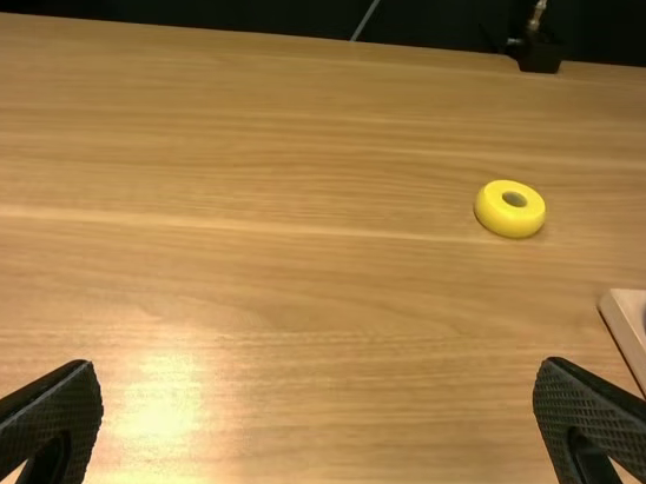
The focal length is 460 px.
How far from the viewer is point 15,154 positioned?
34.3 centimetres

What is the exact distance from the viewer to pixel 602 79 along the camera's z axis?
1.822 ft

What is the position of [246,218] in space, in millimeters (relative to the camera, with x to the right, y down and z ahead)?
(-52, -16, 316)

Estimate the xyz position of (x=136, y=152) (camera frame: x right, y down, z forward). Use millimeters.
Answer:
(-148, -71, 359)

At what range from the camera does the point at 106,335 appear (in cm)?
23.9

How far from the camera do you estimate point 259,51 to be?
1.715 feet

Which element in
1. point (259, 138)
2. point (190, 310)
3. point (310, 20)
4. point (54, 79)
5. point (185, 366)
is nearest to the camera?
point (185, 366)

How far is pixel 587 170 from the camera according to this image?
40.2 centimetres

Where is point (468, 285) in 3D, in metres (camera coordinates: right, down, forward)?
(0.091, 0.027, 0.290)

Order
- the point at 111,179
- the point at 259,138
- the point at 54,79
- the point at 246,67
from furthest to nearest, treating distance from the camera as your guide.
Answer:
the point at 246,67, the point at 54,79, the point at 259,138, the point at 111,179

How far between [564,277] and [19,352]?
1.052ft

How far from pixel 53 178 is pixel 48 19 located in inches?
13.30

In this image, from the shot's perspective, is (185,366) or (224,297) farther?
(224,297)

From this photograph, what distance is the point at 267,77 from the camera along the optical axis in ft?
1.562

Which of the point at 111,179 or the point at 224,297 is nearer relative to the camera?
the point at 224,297

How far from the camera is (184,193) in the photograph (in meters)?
0.328

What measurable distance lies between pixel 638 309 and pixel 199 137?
0.331 m

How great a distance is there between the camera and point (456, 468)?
0.209 meters

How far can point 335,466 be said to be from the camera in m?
0.204

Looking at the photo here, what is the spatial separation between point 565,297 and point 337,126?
23.3 cm

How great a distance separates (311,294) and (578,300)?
0.546 ft

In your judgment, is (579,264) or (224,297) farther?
(579,264)

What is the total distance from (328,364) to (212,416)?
0.062 metres
